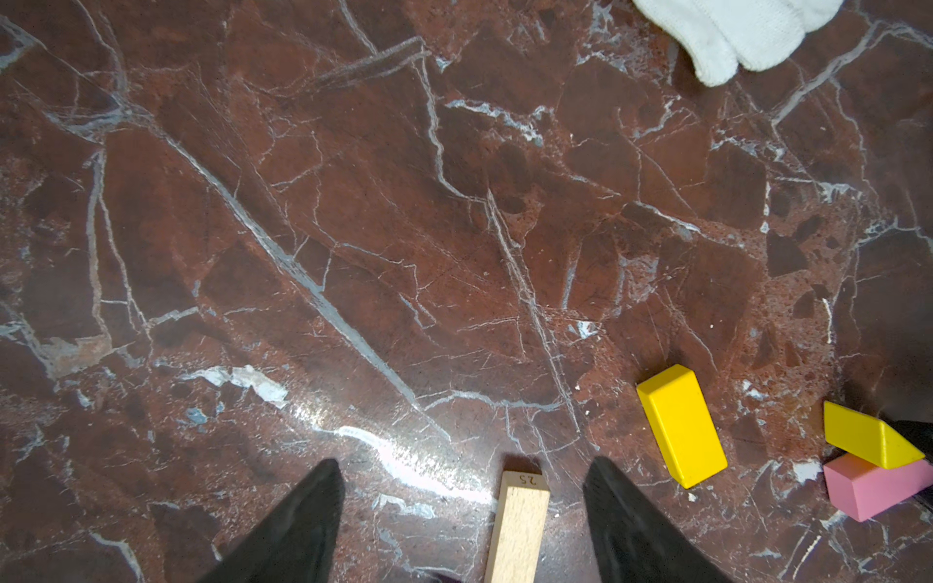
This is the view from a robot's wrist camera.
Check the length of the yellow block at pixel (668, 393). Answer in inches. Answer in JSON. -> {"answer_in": 2.5}
